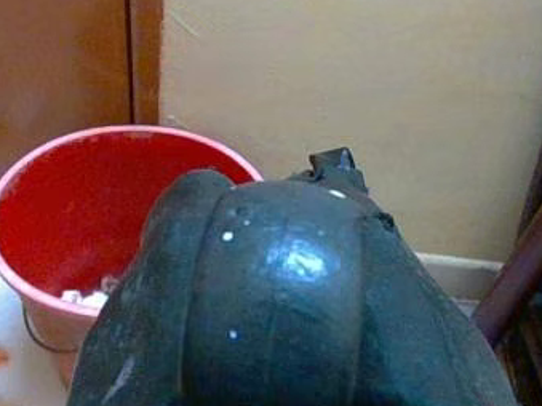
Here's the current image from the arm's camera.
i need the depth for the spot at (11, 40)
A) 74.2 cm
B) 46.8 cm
A
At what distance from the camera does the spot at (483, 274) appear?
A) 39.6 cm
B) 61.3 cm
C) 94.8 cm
C
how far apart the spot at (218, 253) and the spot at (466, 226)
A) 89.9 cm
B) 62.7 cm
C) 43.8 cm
A
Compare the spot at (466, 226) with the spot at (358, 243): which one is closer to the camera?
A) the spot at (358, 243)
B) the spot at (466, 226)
A
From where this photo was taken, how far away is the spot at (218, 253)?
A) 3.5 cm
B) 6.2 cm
B
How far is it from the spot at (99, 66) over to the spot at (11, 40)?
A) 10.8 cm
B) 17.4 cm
A
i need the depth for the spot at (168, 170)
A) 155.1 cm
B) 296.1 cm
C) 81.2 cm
C
